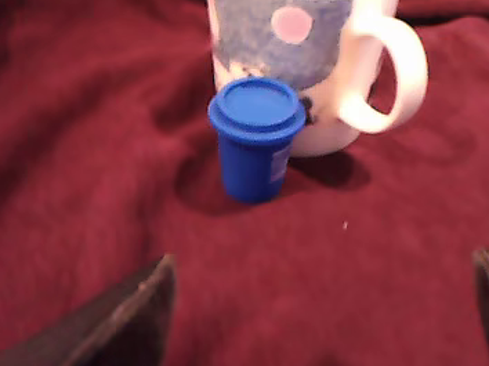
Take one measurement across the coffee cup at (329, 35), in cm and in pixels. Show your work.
True size ≈ 8.2 cm
Opposite edges: (213, 45), (411, 28)
Apparent size = √((411 - 213)² + (45 - 28)²) = 199 px
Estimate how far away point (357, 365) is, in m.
0.191
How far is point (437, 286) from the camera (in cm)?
21.9
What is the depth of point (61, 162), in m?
0.253
